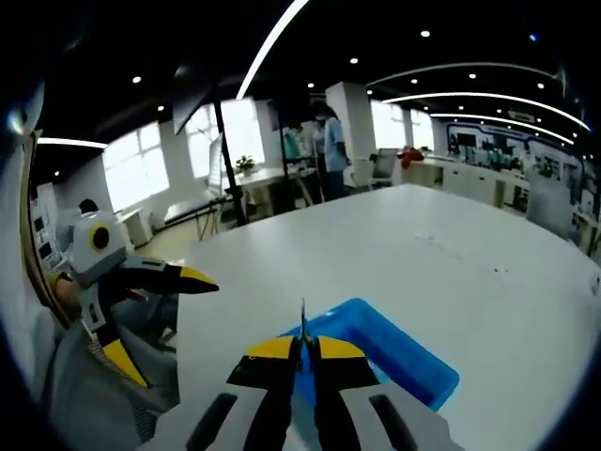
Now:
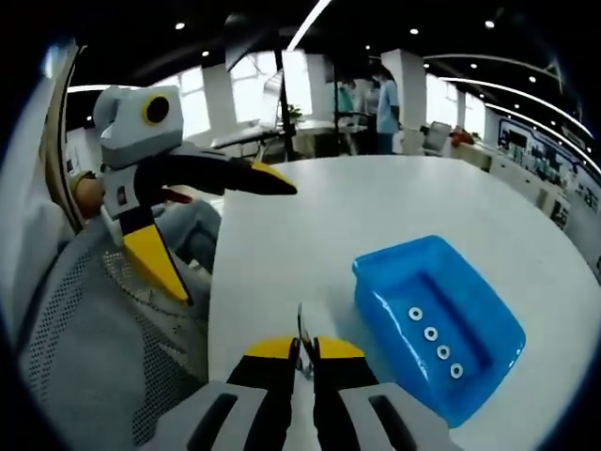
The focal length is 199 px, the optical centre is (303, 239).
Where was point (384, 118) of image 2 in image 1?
[331, 157]
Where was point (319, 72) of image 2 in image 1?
[267, 120]
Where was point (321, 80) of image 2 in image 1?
[269, 127]
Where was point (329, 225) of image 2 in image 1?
[269, 296]
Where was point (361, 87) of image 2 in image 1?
[308, 129]
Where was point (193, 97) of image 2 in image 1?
[152, 154]
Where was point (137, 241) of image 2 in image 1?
[116, 351]
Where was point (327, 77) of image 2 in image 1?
[273, 125]
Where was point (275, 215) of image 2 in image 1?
[224, 291]
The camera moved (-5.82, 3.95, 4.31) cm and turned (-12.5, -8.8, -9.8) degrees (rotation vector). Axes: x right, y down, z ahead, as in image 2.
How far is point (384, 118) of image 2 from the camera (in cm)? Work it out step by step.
Match in image 1: (331, 157)
Lens distortion: too large to triangulate
Depth ≈ 161.3 cm
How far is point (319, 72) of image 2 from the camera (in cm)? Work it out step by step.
Match in image 1: (267, 120)
Lens distortion: too large to triangulate
Depth ≈ 304.1 cm
